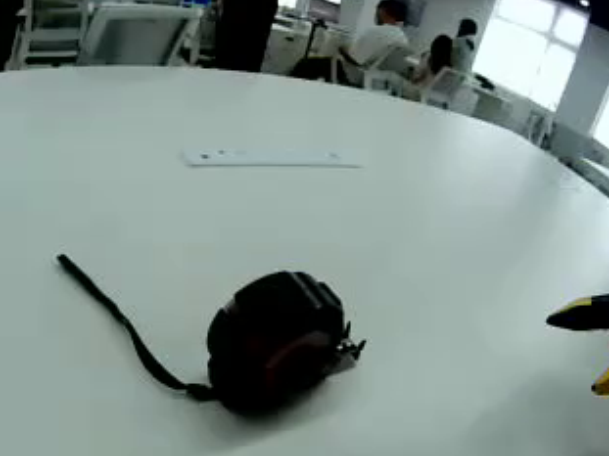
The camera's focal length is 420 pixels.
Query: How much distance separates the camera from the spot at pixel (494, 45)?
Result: 215.5in
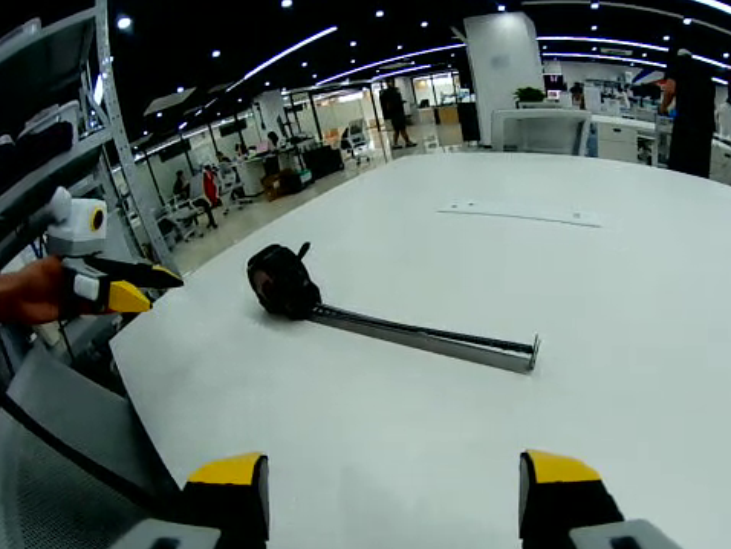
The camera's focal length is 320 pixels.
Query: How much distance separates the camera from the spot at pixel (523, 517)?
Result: 2.4in
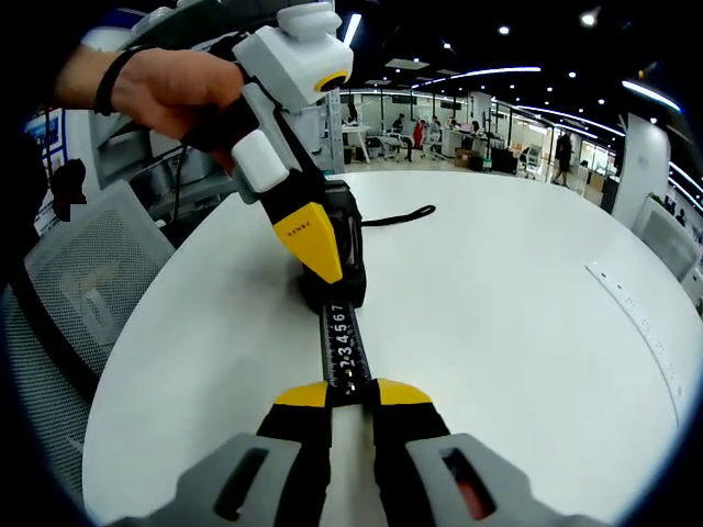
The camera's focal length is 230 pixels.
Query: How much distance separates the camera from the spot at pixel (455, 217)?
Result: 12.0in
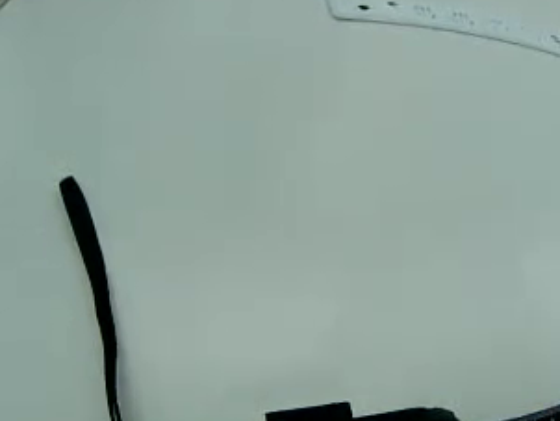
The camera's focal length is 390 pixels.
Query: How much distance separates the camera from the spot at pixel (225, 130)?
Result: 9.0in
